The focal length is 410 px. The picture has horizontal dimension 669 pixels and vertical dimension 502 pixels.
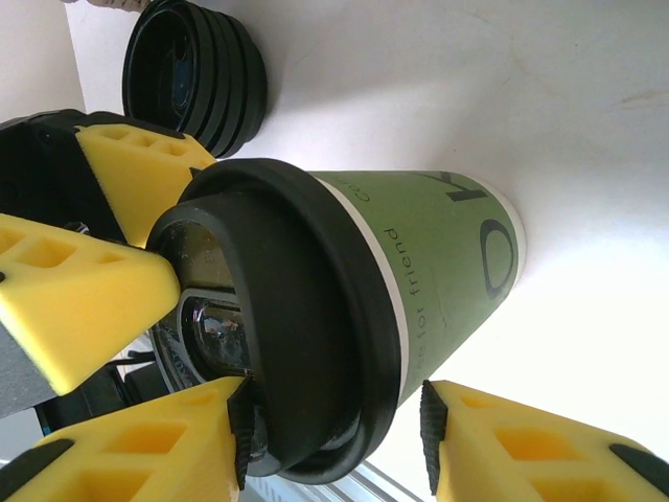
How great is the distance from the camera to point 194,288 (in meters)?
0.106

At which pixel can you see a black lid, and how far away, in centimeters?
[303, 314], 8.1 centimeters

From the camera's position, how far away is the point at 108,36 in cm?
43.6

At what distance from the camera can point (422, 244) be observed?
104 millimetres

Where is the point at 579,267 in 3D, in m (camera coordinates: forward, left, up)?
(0.151, -0.091, -0.006)

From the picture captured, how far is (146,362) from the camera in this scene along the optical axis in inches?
17.73

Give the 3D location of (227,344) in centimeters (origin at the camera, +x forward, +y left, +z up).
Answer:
(10.5, 2.7, -2.4)

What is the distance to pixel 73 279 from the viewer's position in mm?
93

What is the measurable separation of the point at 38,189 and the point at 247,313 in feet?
0.405

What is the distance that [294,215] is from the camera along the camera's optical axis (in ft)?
0.296

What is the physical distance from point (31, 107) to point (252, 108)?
0.521 meters

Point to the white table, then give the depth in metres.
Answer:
(585, 94), 0.137 metres

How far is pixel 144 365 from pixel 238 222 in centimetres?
42.3

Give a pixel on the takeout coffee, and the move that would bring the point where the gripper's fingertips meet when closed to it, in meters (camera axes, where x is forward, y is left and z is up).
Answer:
(439, 261), offset (0.013, -0.026, 0.031)

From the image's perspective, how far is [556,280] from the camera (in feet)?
0.517

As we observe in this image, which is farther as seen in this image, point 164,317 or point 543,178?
point 543,178

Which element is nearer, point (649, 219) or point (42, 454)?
point (42, 454)

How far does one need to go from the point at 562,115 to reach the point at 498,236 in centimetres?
5.0

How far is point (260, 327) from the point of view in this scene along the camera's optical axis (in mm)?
78

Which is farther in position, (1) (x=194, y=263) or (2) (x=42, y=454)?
(1) (x=194, y=263)
